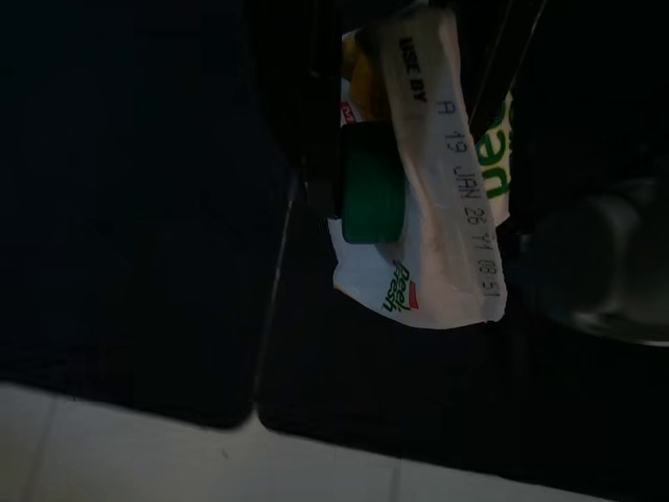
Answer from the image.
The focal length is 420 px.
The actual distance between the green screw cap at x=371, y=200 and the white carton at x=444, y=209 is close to 15 millimeters.
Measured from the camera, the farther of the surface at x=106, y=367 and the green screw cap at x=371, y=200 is the surface at x=106, y=367.
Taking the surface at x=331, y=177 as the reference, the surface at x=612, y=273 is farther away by 157 millimeters.
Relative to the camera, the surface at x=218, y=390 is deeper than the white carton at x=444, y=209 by 490 millimeters.
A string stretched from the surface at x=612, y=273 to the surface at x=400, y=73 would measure 224 millimeters.
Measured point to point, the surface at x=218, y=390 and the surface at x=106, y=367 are 143 millimeters apart.
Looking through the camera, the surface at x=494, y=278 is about 79 millimeters away.
